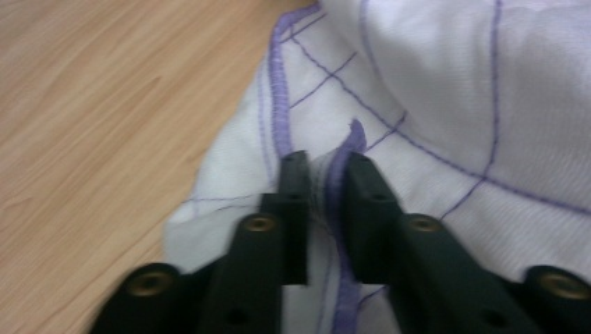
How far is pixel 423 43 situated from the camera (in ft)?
0.34

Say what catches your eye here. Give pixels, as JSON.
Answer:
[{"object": "cloth", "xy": [452, 105]}]

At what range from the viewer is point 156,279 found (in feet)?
0.20

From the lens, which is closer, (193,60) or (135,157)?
(135,157)

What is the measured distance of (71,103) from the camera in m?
0.18

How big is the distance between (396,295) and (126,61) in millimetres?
199

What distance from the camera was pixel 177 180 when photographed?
145 mm

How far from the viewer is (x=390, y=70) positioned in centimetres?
11.8

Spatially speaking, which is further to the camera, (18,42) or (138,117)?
(18,42)

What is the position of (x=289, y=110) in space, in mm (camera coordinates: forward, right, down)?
(139, -3, -26)

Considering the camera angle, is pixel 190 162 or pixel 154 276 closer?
pixel 154 276

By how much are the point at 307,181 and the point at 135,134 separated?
0.382 feet

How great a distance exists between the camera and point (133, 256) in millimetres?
133

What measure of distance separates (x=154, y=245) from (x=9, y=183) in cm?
10.1

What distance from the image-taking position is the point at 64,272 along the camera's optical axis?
13.5cm

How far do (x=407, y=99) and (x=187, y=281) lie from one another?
99 mm

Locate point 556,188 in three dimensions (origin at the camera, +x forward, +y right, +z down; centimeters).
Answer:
(8.6, 7.5, 0.6)

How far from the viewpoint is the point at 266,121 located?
135 mm
